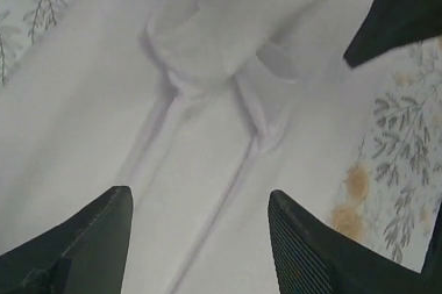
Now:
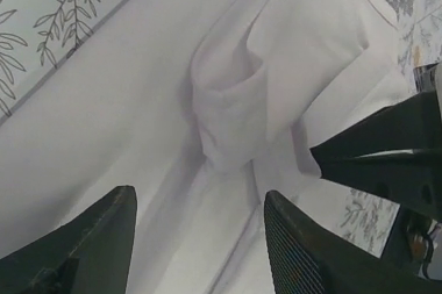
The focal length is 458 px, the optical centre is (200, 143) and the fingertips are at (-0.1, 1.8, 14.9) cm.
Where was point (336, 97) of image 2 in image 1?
[323, 28]
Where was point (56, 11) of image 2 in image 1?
[36, 8]
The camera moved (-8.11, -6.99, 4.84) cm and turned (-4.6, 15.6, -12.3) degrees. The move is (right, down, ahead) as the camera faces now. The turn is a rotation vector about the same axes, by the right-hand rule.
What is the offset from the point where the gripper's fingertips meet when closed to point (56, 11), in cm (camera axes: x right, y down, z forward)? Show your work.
Same point in image 1: (36, 8)
Lens distortion: small
Without the rotation = (36, 8) rotated by (4.6, -15.6, 12.3) degrees = (-86, -109)
Disparity in x = -86 − 56 = -142 px
Pixels from centre = -86 − 200 = -286 px
Depth = (focal length × move right − pixels from centre × move ahead) ÷ disparity = (458 × (-8.11) − (-286) × 4.84) ÷ (-142) = (-3714.38 − (-1384.24)) ÷ (-142) = -2330.14 ÷ (-142) = 16.4 cm
Right of the camera = (x − centre x) × depth ÷ focal length = (56 − 200) × 16.4 ÷ 458 = -5.2 cm
Down from the camera = (y − centre y) × depth ÷ focal length = (11 − 143) × 16.4 ÷ 458 = -4.7 cm
Offset = (right, down, depth) − fingertips = (-5.2, -4.7, 16.4) − (-0.1, 1.8, 14.9) = (-5.1, -6.5, 1.5) cm
Would the fingertips close on that exact spot? no
